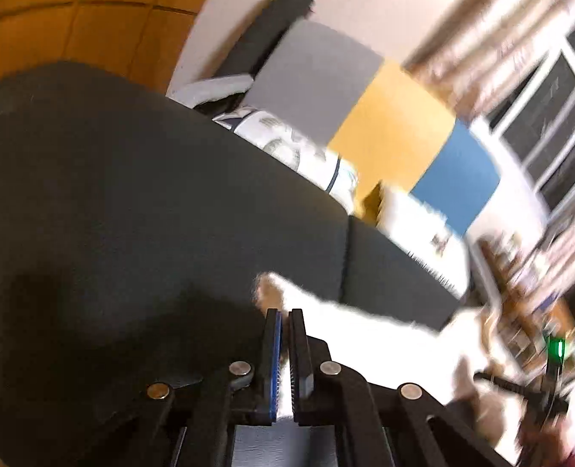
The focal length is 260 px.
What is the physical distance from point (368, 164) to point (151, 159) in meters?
0.894

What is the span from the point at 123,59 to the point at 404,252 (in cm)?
123.8

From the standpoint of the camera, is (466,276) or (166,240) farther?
(466,276)

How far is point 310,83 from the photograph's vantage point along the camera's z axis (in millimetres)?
936

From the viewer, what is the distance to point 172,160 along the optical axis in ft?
1.113

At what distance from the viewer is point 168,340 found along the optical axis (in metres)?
0.191

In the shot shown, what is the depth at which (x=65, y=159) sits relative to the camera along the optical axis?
23.4 cm

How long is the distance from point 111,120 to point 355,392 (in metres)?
0.460

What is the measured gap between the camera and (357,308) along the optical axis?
32.9 centimetres

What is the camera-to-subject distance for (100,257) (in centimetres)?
20.0

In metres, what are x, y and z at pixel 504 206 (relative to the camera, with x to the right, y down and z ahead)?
(1.371, -0.188, 1.232)

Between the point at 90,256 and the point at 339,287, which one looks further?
the point at 339,287

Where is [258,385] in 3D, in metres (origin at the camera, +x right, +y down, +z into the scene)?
(-0.009, 0.046, 0.069)

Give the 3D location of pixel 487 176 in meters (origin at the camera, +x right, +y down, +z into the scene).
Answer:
(0.969, -0.288, 0.984)

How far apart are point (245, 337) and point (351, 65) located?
1067 mm

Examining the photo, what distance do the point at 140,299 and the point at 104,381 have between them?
82mm

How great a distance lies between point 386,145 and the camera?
98.3cm

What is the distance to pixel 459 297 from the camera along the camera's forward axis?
552 millimetres

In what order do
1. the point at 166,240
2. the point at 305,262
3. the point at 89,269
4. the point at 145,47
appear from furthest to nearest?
the point at 145,47 → the point at 305,262 → the point at 166,240 → the point at 89,269

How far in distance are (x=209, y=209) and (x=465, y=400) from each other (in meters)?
0.466

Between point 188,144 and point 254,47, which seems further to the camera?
point 254,47

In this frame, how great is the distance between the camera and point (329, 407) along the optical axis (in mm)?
63

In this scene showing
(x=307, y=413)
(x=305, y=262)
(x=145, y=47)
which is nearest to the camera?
(x=307, y=413)
